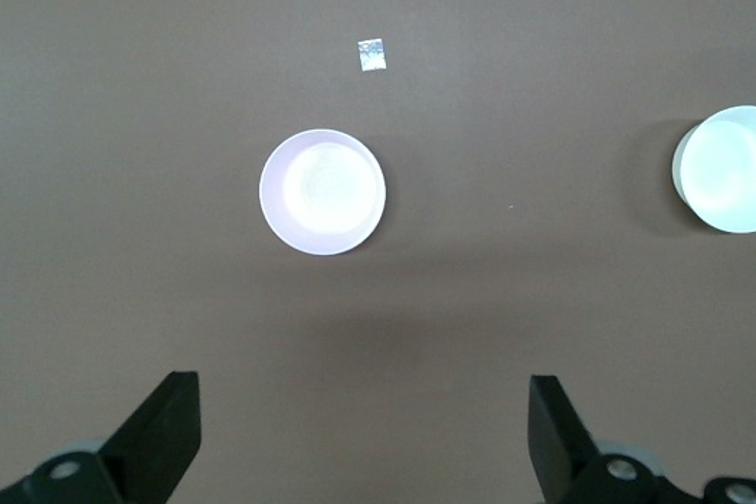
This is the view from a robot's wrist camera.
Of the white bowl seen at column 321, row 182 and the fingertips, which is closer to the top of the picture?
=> The white bowl seen at column 321, row 182.
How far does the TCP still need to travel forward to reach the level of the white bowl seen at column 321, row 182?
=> Approx. 0.407 m.
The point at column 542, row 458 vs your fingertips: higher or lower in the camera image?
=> Lower.
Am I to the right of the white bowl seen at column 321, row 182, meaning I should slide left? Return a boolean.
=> True
